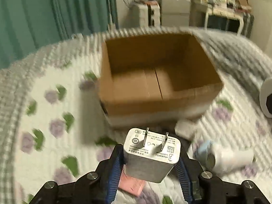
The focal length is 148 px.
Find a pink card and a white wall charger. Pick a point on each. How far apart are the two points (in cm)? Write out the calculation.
Pink card: pixel (131, 186), depth ~ 21.4 cm
White wall charger: pixel (151, 157), depth ~ 9.5 cm
Gap in the image plane ~ 9.5 cm
Depth gap = 21.4 - 9.5 = 11.9 cm
Straight-line distance = sqrt(gap in the image plane**2 + depth gap**2) = sqrt(9.5**2 + 11.9**2) = 15.2 cm
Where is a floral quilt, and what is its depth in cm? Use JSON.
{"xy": [34, 114], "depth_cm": 26.9}
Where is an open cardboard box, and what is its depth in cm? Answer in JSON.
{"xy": [159, 76], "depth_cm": 39.0}
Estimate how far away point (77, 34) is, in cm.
133.6
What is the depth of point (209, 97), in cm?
25.2
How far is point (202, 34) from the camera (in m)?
0.523
